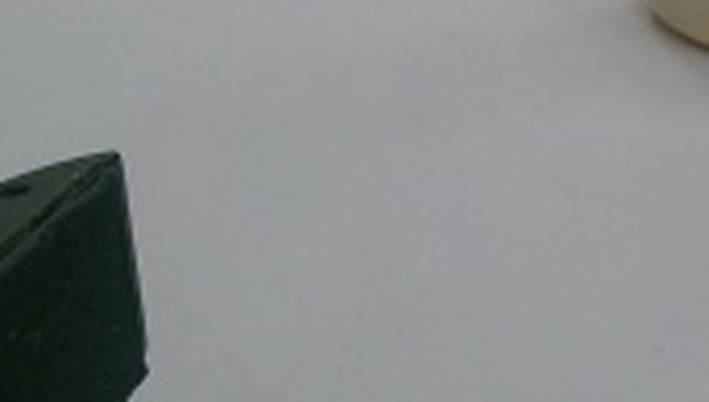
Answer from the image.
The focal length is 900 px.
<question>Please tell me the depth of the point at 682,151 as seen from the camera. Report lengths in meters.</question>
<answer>0.284 meters</answer>
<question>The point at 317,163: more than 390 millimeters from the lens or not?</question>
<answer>nope</answer>
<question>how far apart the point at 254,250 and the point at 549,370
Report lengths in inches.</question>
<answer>3.4 inches</answer>
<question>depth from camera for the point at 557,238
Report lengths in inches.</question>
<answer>9.7 inches</answer>
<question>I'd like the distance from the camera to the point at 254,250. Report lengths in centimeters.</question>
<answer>24.6 centimeters</answer>
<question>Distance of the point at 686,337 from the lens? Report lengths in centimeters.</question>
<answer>21.2 centimeters</answer>
